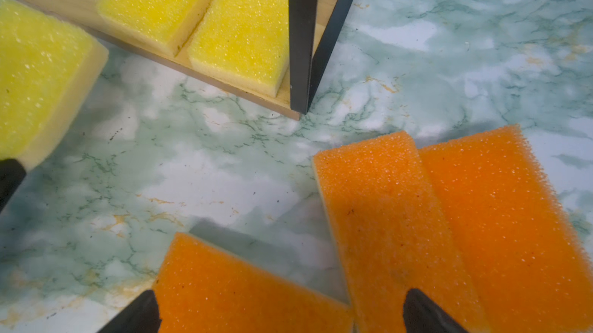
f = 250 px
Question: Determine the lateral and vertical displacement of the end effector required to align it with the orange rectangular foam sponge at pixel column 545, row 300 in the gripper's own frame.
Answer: 14.7 centimeters to the right, 4.2 centimeters down

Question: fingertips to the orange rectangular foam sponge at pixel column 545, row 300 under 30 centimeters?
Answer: yep

